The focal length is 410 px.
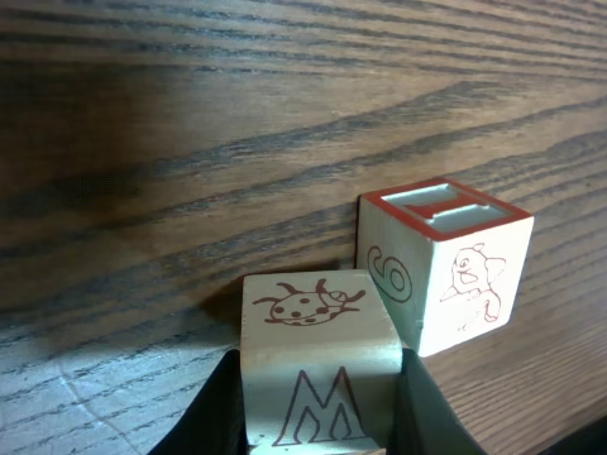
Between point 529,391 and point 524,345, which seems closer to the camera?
point 524,345

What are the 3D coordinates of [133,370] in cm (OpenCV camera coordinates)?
(-4.0, 3.4, 9.7)

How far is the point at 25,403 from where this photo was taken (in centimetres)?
8.9

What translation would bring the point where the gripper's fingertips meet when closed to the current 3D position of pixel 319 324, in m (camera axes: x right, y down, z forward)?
(0.002, -0.015, -0.013)

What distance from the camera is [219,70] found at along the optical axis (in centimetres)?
7.9

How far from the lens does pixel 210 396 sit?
2.81 inches

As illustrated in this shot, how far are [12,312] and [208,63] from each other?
0.06 m

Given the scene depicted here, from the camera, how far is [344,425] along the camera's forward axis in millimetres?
80

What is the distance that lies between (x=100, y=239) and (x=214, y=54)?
0.139ft

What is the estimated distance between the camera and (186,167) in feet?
0.28

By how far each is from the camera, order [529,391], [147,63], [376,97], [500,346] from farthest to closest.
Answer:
[529,391] → [500,346] → [376,97] → [147,63]

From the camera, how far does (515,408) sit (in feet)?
0.65

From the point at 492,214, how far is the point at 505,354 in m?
0.11

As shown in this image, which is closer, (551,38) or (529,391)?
(551,38)

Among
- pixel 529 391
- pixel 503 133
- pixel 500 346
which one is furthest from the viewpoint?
pixel 529 391

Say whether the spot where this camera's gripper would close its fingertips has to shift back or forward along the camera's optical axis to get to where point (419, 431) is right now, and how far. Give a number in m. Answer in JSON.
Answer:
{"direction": "back", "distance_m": 0.033}

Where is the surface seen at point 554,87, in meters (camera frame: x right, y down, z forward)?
(0.076, -0.042, 0.122)

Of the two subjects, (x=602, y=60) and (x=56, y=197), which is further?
(x=602, y=60)

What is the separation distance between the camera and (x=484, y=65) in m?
0.11

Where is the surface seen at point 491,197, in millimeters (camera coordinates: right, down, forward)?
(47, -7, 102)

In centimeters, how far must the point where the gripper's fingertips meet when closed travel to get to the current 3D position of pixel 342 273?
2.5

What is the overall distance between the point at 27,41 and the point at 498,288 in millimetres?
106

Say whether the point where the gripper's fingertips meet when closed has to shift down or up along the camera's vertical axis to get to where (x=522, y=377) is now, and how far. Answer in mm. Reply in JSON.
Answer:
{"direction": "down", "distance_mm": 37}

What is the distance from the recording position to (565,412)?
0.23 metres

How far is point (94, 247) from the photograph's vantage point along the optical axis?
0.08m

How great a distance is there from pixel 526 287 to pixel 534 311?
0.70 inches

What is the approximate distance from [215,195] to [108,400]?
56 mm
